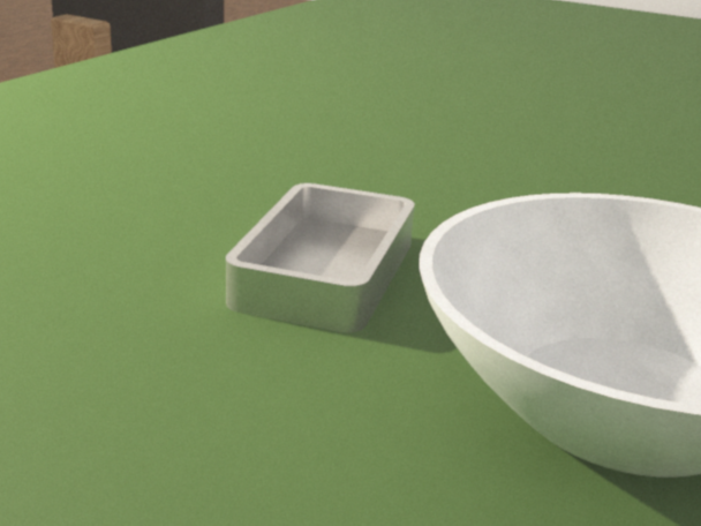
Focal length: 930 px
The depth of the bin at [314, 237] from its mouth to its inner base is 0.011 m.
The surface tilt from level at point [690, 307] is 49°.
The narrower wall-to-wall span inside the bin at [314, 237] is 0.035 m.
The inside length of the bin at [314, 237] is 0.061 m.
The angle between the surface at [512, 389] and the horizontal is 56°.
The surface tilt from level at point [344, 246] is 0°.
